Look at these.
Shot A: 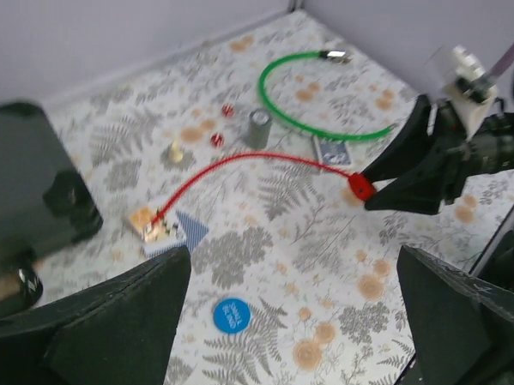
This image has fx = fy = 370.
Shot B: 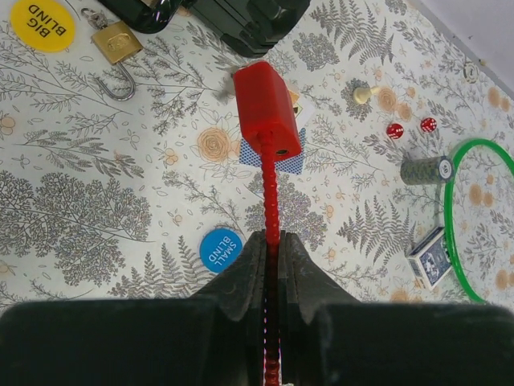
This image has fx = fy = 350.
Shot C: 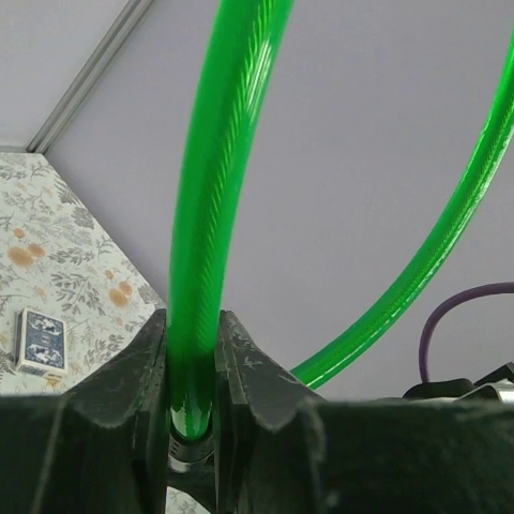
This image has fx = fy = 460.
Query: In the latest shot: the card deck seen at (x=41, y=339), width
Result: Around 0.064 m.
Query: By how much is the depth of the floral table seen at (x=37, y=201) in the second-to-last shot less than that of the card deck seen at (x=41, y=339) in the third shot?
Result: 0.285 m.
